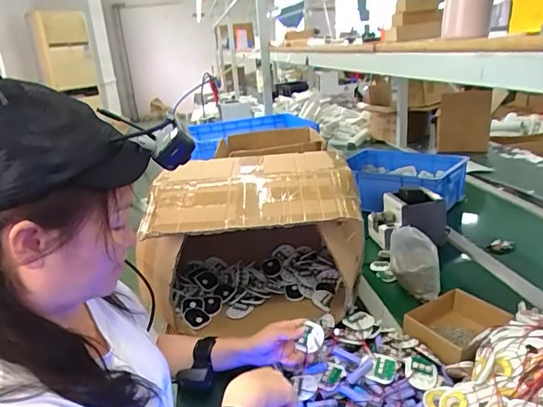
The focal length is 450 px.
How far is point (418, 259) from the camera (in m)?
1.02
